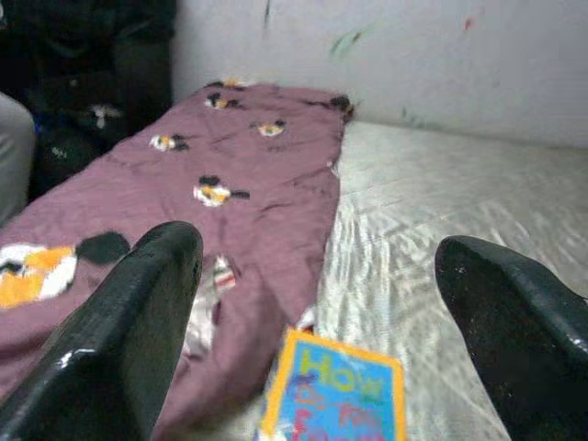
Q1. Which has the larger distance to the camera, pixel column 423, row 308 or pixel column 245, row 388?
A1. Pixel column 423, row 308

Q2. Which has the larger distance to the camera, pixel column 289, row 139 or pixel column 302, row 345?
A2. Pixel column 289, row 139

Q3. Which has the larger distance to the camera, pixel column 231, row 408 or pixel column 529, row 381?
A3. Pixel column 231, row 408

Q4. Depth of pixel column 254, row 375 from the viewer in cm?
A4. Roughly 44.6cm

Q5. How far is pixel column 289, row 139 located from pixel column 423, row 308 in cm?
A5. Roughly 73.1cm

Q6. Based on this photo, what's the distance between pixel column 245, row 388 and pixel column 529, row 381 in cm?
A6. Roughly 42.1cm

Q7. Tell me how far it is between pixel column 302, row 345 and pixel column 254, row 375. Report lengths in cm.
A7. Roughly 9.6cm

